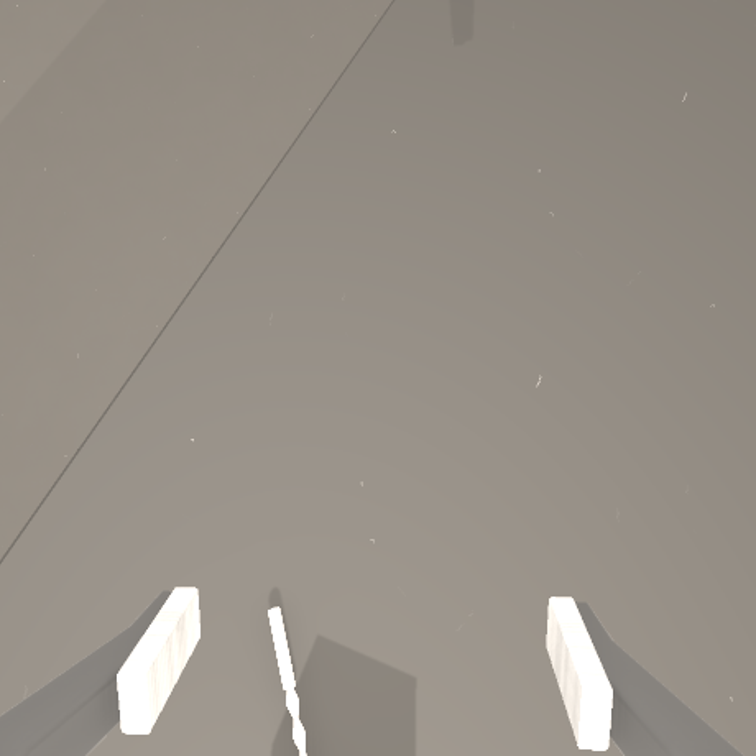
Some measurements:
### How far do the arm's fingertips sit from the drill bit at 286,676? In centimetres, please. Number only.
15.6

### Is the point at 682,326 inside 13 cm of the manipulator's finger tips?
No

